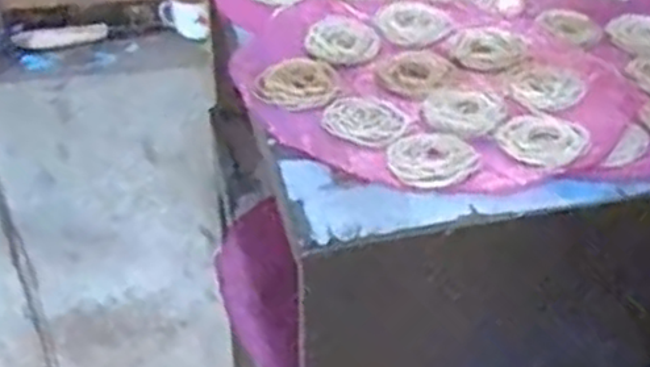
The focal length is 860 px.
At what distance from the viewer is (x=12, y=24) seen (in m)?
1.23

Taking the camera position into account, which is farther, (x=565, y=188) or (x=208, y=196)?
(x=208, y=196)

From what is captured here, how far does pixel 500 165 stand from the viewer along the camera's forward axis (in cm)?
73.1

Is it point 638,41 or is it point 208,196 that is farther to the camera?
point 208,196

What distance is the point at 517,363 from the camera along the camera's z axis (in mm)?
794

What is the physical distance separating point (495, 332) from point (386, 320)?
4.27 inches

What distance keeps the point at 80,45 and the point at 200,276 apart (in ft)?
1.51

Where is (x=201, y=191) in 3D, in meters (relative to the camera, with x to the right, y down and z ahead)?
(-0.199, 0.013, 1.422)

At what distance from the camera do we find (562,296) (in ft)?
2.50

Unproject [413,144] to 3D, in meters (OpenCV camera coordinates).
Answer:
(0.078, -0.034, 0.750)

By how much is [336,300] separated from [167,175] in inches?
29.79

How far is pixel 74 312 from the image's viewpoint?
1.53 metres

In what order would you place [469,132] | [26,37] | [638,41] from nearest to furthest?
[469,132] → [638,41] → [26,37]

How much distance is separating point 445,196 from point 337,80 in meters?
0.19

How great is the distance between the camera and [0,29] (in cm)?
123.1

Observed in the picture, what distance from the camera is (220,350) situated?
5.345ft

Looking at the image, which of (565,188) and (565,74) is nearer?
(565,188)

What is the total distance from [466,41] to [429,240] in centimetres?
29.2

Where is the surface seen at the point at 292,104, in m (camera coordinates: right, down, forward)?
(-0.029, -0.072, 0.793)

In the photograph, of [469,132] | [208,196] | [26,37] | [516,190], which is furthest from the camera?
[208,196]

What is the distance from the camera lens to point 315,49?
86.8cm

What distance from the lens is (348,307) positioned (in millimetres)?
709

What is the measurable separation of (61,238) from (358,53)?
0.76m
